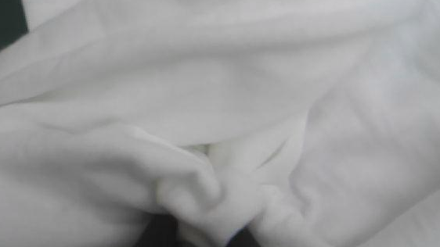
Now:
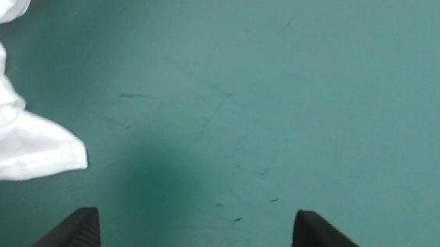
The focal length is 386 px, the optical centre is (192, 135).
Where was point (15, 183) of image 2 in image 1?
out of view
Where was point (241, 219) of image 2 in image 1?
out of view
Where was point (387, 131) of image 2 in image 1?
out of view
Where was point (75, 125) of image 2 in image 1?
out of view
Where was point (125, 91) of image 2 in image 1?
out of view
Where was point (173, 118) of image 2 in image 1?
out of view
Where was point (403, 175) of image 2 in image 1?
out of view
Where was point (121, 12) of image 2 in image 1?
out of view
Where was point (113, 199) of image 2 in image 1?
out of view
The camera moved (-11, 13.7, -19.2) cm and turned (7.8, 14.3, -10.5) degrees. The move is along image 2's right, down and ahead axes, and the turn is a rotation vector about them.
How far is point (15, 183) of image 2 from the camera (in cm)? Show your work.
Same point in image 1: out of view, so can't triangulate
Estimated depth ≈ 28.3 cm
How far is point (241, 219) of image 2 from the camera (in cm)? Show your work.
Same point in image 1: out of view, so can't triangulate
Estimated depth ≈ 30.0 cm
